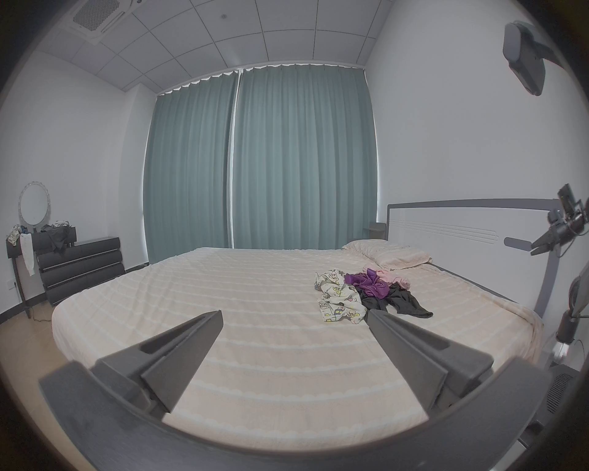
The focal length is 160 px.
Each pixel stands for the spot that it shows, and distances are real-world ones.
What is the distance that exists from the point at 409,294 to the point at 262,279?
70.8 cm

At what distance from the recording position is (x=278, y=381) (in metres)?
0.27

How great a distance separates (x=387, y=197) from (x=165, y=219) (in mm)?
2895

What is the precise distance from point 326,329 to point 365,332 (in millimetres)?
121

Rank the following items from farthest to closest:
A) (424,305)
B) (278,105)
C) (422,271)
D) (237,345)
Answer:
(278,105) > (422,271) > (424,305) > (237,345)

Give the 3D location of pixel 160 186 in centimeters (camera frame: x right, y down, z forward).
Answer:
(-195.4, -71.1, 183.8)

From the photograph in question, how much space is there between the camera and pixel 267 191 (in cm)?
181.5

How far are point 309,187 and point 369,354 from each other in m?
1.70

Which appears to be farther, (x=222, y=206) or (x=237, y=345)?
(x=222, y=206)

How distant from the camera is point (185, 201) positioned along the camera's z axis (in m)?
1.86

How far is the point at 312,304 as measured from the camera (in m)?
0.59

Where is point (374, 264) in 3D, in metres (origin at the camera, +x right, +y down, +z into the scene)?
(0.524, 0.193, 0.965)

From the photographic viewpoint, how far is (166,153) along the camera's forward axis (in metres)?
1.77

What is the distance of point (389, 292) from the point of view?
22.03 inches

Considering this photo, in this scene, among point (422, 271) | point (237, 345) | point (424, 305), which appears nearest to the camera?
point (237, 345)

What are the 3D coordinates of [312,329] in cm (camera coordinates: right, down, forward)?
(5.5, 29.3, 44.7)

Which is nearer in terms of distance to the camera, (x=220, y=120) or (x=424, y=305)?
(x=424, y=305)

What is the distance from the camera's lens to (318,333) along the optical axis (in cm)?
42.9

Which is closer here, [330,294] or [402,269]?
[330,294]

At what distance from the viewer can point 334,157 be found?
173.7cm

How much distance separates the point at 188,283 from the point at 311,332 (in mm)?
676

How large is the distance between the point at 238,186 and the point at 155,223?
4.777ft

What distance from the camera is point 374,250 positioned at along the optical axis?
1.09 meters
